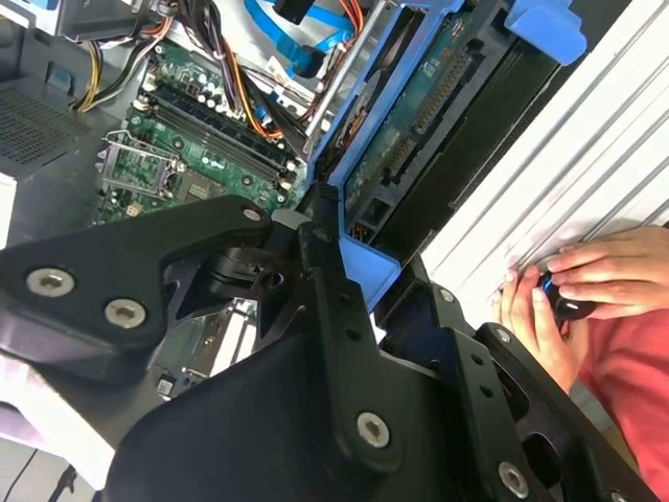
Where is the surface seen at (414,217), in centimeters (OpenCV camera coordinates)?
(2.4, -0.9, 12.2)

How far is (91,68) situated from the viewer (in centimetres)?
37.9

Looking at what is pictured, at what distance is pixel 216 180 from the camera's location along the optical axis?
0.42m

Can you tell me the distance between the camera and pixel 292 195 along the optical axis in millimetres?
428

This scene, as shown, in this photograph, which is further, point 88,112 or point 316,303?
point 88,112

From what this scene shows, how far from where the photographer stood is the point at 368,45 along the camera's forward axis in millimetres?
240

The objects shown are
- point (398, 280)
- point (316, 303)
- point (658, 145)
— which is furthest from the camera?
point (658, 145)

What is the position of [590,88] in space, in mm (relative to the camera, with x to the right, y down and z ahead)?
(239, -149, 380)

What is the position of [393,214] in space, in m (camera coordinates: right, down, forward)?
(0.018, -0.010, 0.124)

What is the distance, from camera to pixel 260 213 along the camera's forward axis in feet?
0.36

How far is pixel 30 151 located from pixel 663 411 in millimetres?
809

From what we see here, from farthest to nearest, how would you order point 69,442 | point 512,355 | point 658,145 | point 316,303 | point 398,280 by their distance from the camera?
point 658,145, point 398,280, point 512,355, point 316,303, point 69,442

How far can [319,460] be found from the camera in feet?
0.20

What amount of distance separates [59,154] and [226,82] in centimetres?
14.2

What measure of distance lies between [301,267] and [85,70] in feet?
1.30

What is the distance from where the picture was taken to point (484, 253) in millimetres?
478

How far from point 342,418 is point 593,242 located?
0.47m

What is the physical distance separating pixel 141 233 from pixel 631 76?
0.45 meters

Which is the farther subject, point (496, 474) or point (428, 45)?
point (428, 45)

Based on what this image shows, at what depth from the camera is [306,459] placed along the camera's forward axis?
0.06 metres

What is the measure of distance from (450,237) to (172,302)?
41.4 cm

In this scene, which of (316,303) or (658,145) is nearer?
(316,303)

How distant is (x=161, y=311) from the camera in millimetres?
69
